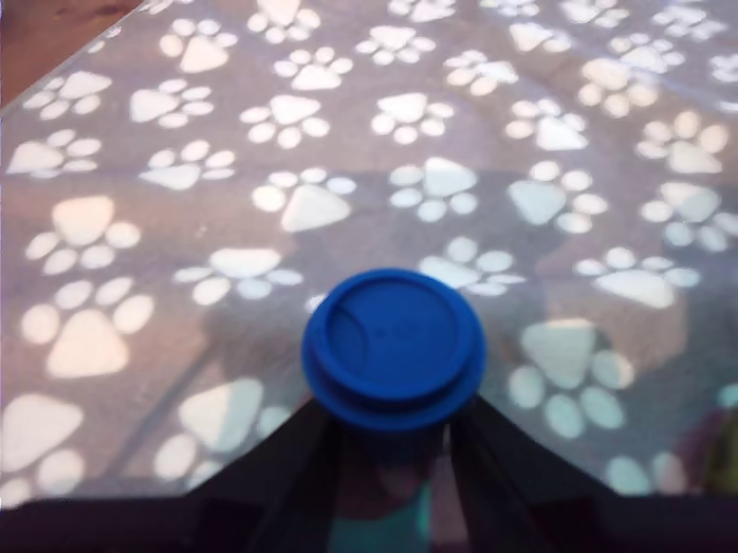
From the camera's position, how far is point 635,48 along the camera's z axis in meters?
0.247

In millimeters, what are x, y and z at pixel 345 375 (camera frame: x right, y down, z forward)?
(-4, 17, 91)

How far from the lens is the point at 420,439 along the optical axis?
0.102 meters

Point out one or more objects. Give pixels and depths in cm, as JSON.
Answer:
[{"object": "blue coffee capsule", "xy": [394, 348], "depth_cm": 9.9}]

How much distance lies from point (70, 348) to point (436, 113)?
15.5 cm

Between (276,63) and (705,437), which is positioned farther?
(276,63)

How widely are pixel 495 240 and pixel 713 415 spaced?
3.05 inches

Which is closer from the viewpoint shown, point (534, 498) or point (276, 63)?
point (534, 498)

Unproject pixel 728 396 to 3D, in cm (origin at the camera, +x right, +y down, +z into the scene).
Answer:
(9.6, 3.2, 14.1)

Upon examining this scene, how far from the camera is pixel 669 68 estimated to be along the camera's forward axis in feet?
0.778

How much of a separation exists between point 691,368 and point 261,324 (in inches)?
4.70

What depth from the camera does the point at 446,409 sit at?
0.310ft

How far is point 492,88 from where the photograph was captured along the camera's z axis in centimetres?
22.4

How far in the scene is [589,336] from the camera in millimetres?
148

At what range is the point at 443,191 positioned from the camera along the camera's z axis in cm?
18.7

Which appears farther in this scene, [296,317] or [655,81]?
[655,81]

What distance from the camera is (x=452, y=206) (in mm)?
182

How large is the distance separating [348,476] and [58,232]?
0.122m
